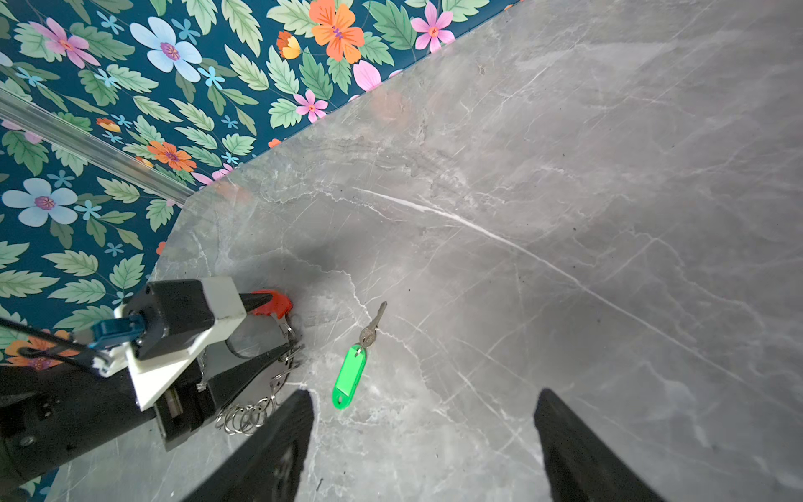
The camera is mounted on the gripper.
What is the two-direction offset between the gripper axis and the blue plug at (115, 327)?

172 millimeters left, then 25 millimeters down.

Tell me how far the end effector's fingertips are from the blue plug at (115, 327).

Approx. 184 millimeters.

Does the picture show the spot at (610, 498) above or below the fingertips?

Below.

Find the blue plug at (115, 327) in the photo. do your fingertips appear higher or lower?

Lower.

